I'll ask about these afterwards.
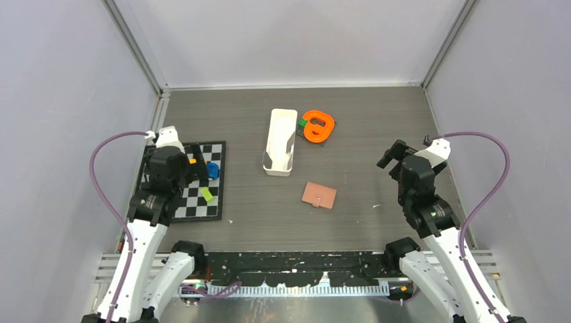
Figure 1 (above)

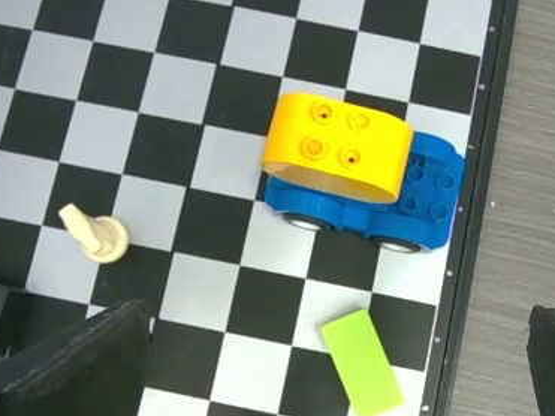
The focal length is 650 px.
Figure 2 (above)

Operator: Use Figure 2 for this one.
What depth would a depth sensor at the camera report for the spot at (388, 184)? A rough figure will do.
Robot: Depth: 11 in.
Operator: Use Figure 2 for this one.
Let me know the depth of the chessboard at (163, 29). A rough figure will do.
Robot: Depth: 15 in.
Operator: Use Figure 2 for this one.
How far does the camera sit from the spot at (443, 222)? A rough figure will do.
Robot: I'd estimate 13 in.
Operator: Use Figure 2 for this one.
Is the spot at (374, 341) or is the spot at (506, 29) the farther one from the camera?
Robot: It's the spot at (506, 29).
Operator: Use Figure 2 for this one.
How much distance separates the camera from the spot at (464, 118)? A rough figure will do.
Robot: It's 14 in away.
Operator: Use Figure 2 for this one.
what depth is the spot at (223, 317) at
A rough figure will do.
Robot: I'd estimate 13 in.
